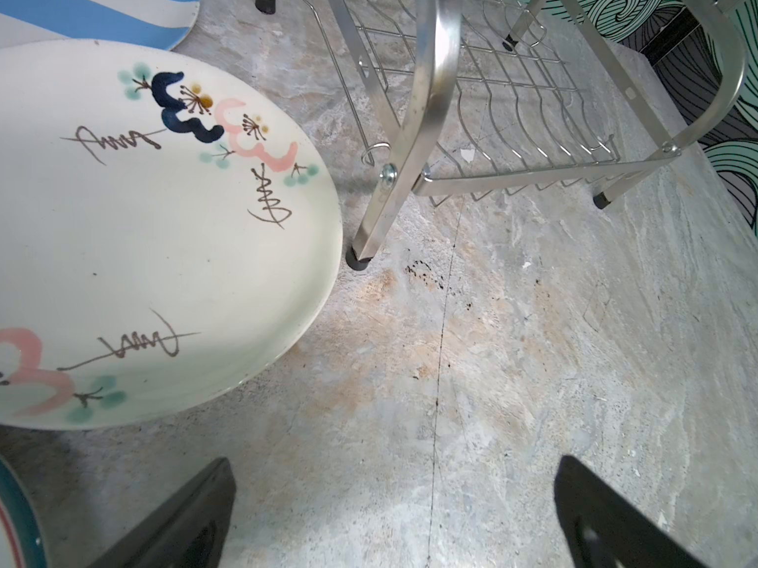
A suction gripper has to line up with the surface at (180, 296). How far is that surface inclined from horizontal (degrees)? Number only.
3
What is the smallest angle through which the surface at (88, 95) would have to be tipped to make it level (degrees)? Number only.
19
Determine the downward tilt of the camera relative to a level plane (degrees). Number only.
59
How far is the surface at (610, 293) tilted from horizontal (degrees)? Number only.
0
